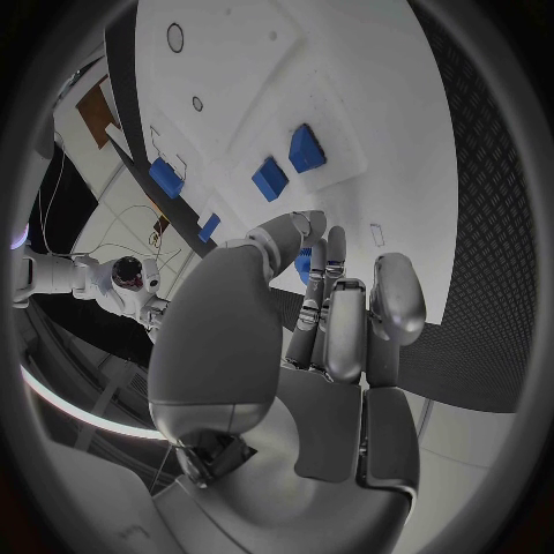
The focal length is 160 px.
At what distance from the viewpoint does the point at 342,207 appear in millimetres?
109

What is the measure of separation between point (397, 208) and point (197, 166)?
0.22 metres

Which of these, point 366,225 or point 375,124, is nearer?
point 375,124

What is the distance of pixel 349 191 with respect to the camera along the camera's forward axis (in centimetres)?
9.6

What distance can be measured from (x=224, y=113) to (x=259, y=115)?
0.099 ft

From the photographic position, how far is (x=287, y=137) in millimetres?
84

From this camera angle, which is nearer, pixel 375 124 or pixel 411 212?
pixel 375 124

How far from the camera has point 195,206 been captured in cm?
27.7

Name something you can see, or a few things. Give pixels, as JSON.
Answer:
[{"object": "board", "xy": [266, 70]}]

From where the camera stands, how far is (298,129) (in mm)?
75

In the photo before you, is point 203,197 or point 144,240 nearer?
point 203,197

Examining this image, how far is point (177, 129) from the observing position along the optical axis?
0.13 metres

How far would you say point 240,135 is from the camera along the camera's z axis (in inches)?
4.17

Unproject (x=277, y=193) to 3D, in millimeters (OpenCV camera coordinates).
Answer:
(-1, -48, 106)

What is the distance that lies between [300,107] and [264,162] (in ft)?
0.14

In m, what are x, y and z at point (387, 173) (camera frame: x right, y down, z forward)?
(0.063, -0.049, 0.072)

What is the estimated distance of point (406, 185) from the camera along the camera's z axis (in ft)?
0.22
